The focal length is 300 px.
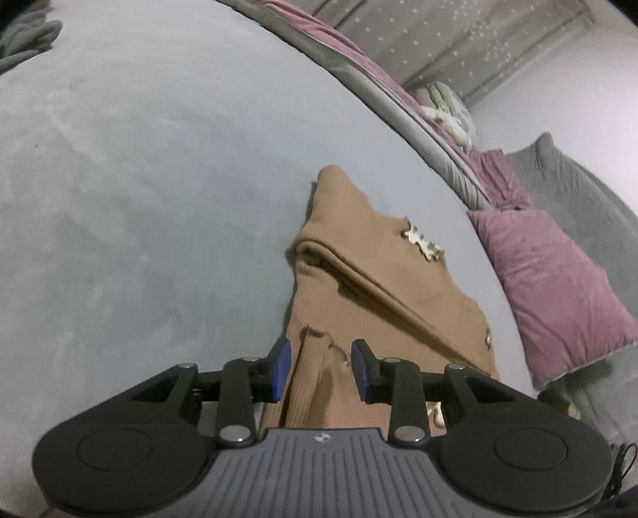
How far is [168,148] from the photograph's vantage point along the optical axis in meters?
0.193

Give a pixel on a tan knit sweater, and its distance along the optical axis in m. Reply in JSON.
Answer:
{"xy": [382, 287], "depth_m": 0.254}

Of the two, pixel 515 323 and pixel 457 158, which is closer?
pixel 515 323

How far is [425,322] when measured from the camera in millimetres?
288

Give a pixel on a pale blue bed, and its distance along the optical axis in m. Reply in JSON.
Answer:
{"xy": [159, 179], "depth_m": 0.174}

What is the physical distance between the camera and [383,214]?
0.394 m

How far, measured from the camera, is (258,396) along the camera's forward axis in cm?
9.8

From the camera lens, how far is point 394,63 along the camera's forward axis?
172.3cm

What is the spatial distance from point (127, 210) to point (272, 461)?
0.534 feet

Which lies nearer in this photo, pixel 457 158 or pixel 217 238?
pixel 217 238

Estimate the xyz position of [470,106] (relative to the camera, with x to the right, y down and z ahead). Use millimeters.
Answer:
(1244, -1420, 1947)

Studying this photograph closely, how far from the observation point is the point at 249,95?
32.5 cm

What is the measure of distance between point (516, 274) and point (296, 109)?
0.704 metres

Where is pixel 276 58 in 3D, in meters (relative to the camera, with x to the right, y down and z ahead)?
(-0.094, -0.461, 0.497)

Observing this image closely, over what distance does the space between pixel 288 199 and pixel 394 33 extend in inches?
85.75

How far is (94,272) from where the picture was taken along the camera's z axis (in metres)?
0.119

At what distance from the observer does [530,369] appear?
1.887ft

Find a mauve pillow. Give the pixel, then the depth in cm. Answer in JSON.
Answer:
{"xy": [558, 287], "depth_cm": 60.5}

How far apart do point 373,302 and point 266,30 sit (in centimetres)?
83.7

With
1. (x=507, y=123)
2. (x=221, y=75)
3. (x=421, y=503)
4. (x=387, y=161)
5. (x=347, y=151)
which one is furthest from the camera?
(x=507, y=123)
